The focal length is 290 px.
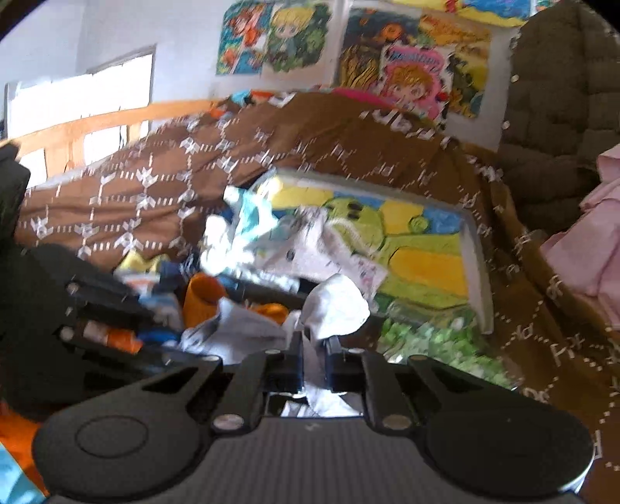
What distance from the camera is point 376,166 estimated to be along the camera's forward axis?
51.8 cm

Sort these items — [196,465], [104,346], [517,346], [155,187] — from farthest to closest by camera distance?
[155,187], [517,346], [104,346], [196,465]

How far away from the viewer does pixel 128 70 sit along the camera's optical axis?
1.188 metres

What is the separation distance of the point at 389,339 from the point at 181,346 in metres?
0.165

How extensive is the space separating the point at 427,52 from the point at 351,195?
75.5cm

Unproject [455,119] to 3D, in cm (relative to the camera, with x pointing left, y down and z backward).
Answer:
(-49.7, -52.7, -82.4)

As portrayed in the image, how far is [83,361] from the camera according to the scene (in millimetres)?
100

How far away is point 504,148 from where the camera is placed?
0.571m

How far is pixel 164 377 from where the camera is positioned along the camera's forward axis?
0.235ft

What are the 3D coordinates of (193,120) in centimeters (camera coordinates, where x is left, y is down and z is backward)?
(37.8, -46.7, -75.8)

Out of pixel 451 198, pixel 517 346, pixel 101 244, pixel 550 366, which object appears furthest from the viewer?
pixel 451 198

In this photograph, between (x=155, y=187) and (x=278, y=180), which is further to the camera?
(x=278, y=180)

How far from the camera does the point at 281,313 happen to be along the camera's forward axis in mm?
276

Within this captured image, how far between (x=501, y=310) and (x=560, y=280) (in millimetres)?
91

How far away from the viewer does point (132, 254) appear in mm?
322

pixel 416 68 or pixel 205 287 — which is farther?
pixel 416 68

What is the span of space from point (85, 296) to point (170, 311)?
0.101 m

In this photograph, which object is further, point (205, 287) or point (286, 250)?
point (286, 250)

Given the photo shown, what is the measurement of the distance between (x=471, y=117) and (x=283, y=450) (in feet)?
3.604

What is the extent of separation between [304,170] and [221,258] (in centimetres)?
30.2

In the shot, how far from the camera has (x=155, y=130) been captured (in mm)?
644

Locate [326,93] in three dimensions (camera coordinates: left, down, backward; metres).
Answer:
(-0.033, -0.453, -0.639)

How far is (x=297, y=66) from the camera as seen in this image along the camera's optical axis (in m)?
0.929
